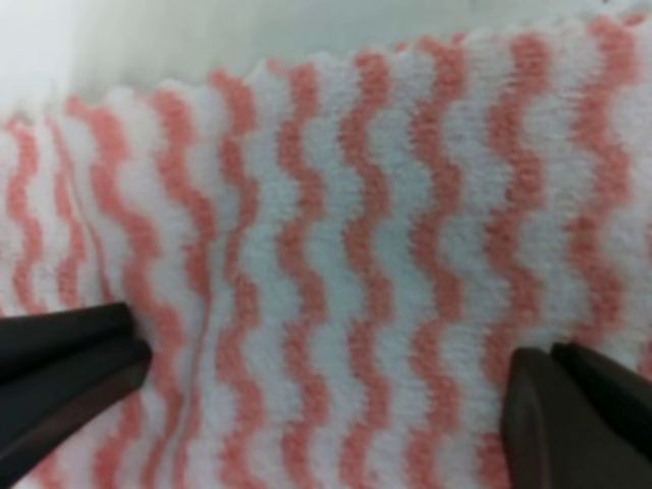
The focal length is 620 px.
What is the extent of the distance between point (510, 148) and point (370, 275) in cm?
3.6

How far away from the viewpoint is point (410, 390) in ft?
0.406

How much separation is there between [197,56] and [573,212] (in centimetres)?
7.6

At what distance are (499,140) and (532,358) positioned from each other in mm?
41

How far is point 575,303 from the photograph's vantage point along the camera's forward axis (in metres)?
0.115

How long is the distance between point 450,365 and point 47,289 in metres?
0.097

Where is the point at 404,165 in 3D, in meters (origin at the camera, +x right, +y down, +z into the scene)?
(0.018, -0.019, 0.122)

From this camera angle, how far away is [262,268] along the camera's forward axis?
5.13 inches

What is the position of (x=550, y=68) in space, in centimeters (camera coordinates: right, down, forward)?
(4.3, -3.5, 11.4)

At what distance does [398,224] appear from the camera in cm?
12.4

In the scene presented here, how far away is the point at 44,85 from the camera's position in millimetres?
132

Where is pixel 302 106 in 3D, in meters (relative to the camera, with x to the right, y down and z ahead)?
(-0.003, -0.032, 0.128)

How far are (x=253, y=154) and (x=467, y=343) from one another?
5.9cm

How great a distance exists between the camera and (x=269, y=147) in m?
0.131

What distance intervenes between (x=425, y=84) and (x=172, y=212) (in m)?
0.060

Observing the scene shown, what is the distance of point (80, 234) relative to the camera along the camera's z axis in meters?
0.148

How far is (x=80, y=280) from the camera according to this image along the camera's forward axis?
14.8cm

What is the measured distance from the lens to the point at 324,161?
0.127m
